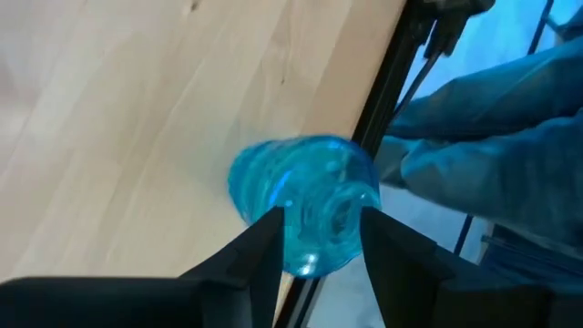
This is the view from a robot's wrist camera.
Now find how far the teal vase at (x=305, y=205) is from the black frame rail at (x=383, y=87).
A) 13.5 inches
B) 2.9 inches
C) 6.3 inches
C
How far does the black frame rail at (x=383, y=87) lie from the point of view of this shot?
A) 9.5 inches
B) 21.0 inches
C) 46.1 inches
A
What is the distance between the camera and the teal vase at (x=305, y=205)?
A) 4.9 inches
B) 16.8 inches
C) 11.1 inches
D) 7.4 inches
A
